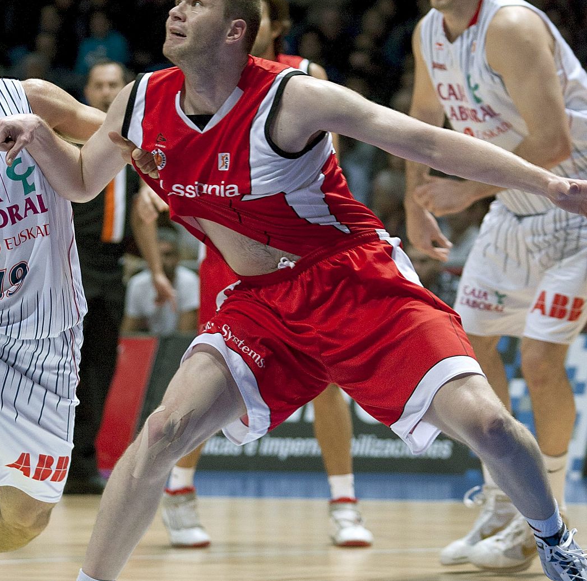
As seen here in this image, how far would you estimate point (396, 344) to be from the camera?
7468 mm

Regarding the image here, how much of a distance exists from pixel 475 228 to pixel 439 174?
6.55 ft

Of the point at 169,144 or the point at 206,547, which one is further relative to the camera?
the point at 206,547

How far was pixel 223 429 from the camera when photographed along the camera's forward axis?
7.69 m

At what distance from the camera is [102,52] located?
98.6 ft

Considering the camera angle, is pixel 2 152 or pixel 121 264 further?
pixel 121 264

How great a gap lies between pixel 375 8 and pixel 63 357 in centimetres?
1983

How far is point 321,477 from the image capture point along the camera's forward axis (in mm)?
20523

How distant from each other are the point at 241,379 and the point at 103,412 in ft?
38.9

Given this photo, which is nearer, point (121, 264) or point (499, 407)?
point (499, 407)

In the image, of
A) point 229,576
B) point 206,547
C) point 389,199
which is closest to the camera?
point 229,576

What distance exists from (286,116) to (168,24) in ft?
1.59

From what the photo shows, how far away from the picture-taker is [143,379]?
71.1ft

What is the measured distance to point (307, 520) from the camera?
15209 millimetres

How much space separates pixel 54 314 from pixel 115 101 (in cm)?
118

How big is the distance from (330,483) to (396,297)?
220 inches

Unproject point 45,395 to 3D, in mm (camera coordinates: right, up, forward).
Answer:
(-786, -334, 8636)

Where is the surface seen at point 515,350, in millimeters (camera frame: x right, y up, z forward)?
(1621, -438, 19973)

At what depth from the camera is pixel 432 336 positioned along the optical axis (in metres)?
7.41

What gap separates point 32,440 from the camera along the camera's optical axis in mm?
8525

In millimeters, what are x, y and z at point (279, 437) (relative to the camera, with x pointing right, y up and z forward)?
(-109, -1144, 21193)

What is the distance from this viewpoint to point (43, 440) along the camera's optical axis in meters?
8.56

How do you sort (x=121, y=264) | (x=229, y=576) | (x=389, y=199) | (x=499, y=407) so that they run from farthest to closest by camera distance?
1. (x=389, y=199)
2. (x=121, y=264)
3. (x=229, y=576)
4. (x=499, y=407)
